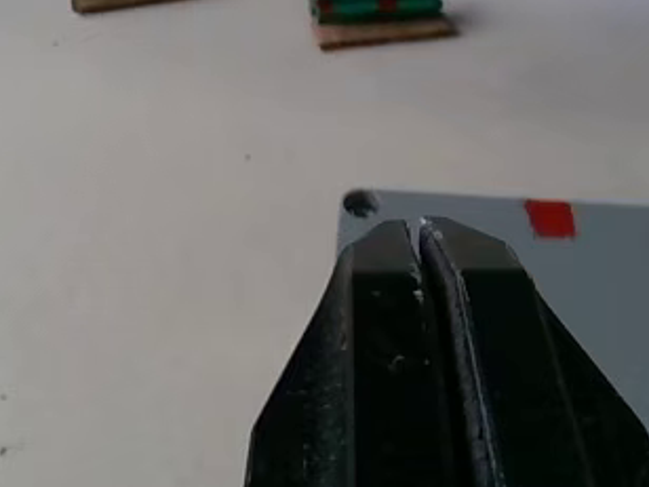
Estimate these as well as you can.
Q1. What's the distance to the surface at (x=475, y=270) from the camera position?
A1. about 0.076 meters

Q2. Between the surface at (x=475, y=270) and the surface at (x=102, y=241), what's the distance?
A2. about 0.180 meters

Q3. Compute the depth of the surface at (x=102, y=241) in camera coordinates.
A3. about 0.239 meters

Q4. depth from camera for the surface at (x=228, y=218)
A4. about 0.245 meters

